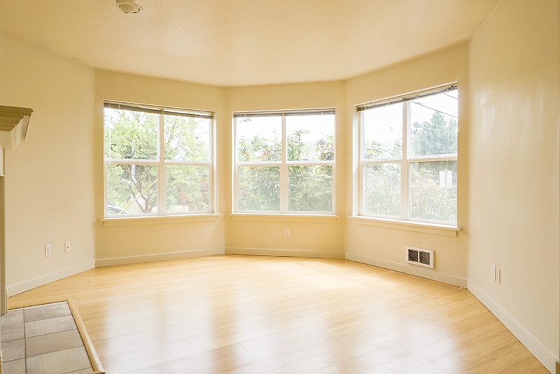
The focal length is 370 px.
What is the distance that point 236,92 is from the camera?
17.7 ft

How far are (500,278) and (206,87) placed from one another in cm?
419

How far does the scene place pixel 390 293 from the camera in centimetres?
354

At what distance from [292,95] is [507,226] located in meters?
3.29

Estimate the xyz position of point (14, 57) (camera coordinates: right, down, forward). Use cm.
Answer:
(-253, -123, 358)

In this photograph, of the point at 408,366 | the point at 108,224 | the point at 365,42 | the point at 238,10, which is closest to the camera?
the point at 408,366

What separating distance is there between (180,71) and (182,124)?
783mm

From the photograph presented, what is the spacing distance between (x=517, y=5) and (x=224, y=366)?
3039 mm

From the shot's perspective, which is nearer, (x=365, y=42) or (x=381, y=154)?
(x=365, y=42)

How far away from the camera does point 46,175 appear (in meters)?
3.92

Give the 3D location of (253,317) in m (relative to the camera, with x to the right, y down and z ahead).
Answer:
(-0.21, 1.02, 2.93)

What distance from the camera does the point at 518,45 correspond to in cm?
258

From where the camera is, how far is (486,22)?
3180mm

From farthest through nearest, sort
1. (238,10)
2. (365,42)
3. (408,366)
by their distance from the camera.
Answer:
(365,42)
(238,10)
(408,366)

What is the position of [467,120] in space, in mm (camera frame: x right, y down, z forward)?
(1855, -660, 3699)

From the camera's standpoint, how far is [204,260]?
5.05 meters

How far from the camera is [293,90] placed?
17.1ft

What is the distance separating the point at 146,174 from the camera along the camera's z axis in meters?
4.93

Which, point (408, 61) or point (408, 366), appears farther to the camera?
point (408, 61)

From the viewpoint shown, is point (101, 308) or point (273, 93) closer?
point (101, 308)

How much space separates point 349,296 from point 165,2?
2916 millimetres

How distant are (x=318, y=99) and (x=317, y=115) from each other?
23cm

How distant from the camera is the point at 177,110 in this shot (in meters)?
5.12
